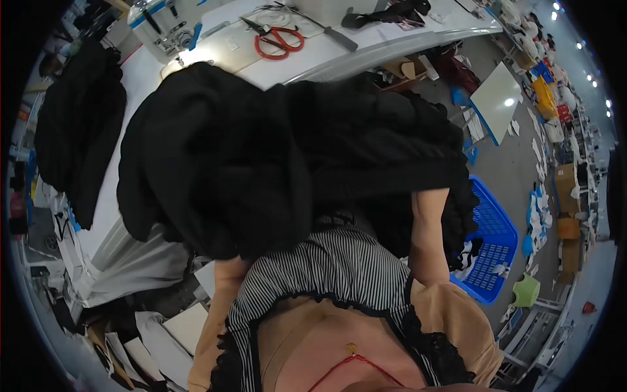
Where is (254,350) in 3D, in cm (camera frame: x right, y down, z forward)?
(-5.9, 15.3, 14.7)

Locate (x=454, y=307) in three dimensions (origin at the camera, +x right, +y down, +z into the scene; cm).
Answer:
(15.1, 12.3, 15.4)

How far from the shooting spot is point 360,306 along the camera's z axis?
175mm

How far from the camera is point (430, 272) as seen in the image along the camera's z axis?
282 millimetres

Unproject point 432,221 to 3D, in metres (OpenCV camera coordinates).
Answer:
(0.172, 0.039, 0.260)

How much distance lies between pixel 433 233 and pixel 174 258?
107.3 centimetres

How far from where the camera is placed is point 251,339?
15.6cm

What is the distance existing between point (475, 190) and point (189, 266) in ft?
5.49

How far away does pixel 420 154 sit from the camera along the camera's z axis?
214mm

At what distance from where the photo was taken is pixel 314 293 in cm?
18.7

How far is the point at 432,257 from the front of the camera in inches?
11.02

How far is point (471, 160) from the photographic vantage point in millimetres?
1209

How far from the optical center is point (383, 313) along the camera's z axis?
0.17 meters

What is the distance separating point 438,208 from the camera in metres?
0.25

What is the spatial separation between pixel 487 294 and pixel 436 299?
3.903ft
